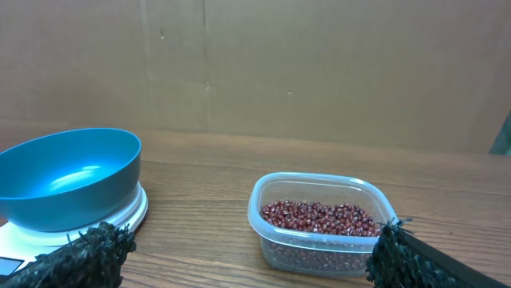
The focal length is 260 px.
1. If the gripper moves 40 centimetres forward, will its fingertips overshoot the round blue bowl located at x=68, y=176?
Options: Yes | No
Yes
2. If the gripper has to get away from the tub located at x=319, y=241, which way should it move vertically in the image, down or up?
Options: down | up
up
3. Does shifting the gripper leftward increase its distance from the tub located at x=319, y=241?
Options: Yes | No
Yes
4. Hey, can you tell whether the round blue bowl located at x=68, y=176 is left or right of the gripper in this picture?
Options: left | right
left
